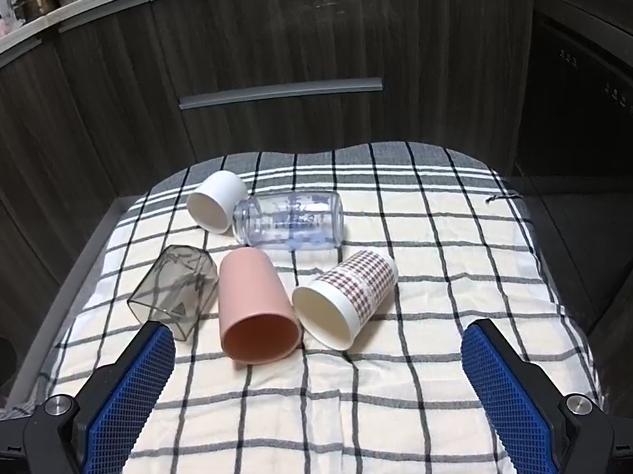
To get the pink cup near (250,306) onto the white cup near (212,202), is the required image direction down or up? Up.
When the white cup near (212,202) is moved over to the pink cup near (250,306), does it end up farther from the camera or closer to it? Closer.
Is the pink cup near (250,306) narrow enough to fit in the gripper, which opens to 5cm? No.
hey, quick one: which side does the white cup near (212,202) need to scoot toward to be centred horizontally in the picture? Right.
